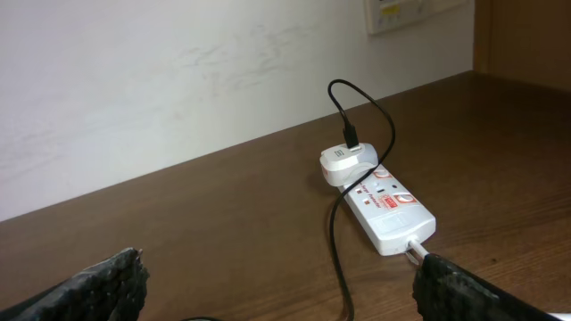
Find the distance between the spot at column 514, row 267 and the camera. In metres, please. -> about 0.25 m
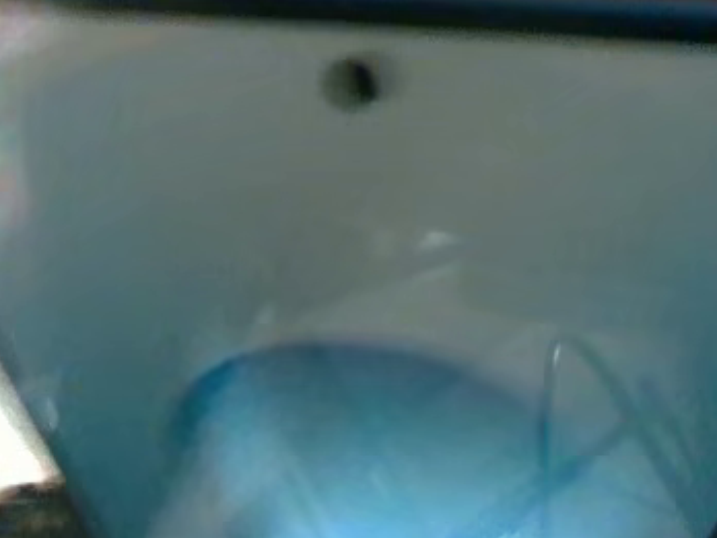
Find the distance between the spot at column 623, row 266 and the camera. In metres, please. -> about 0.06 m
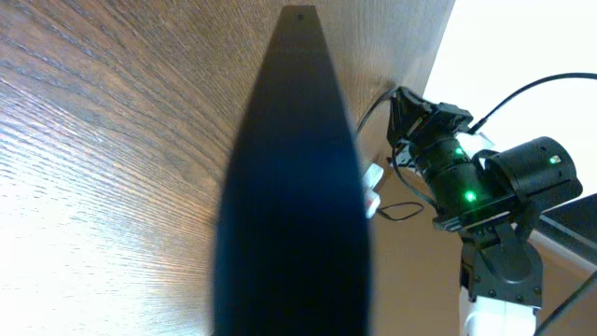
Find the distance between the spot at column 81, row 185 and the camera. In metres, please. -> about 0.13 m
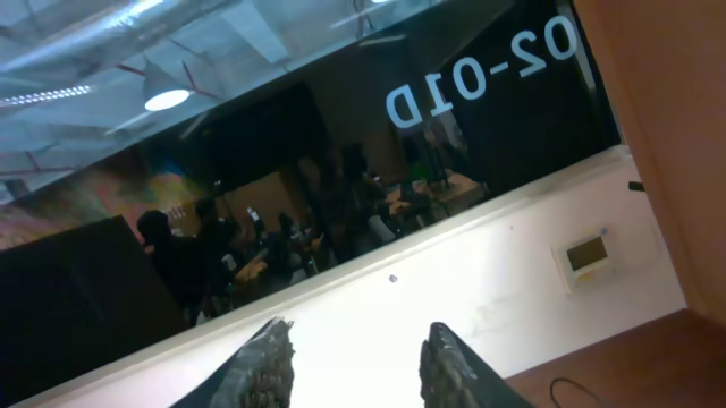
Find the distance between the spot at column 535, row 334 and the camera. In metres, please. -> about 0.83 m
